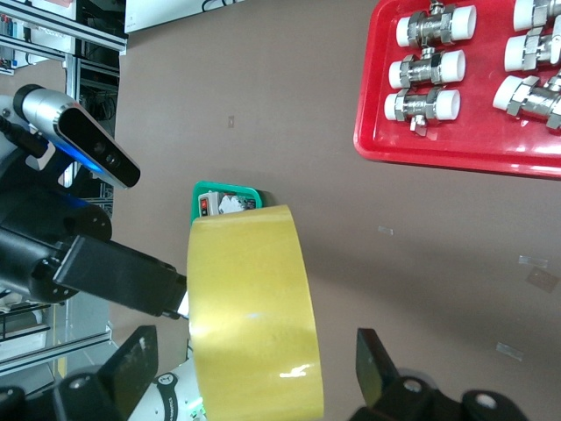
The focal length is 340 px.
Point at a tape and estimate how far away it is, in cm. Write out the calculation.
Pixel: (254, 337)
Opposite edges: (190, 328), (312, 310)
Size in the image = √((312 - 190)² + (328 - 310)²) = 123 px
Real size ≈ 5.6 cm
Distance from the camera = focal length × real size / size in the image = 340 × 5.6 / 123 = 15.5 cm
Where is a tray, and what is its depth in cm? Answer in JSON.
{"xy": [489, 140], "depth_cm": 47.5}
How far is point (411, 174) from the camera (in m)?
0.556
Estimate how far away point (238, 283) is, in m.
0.159
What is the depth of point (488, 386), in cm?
48.9
